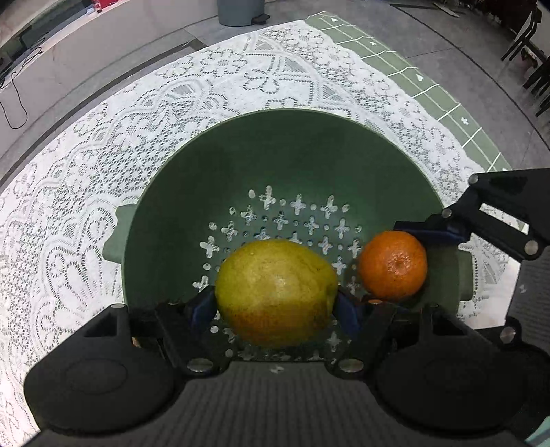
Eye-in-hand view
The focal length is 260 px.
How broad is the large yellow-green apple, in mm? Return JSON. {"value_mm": 63}
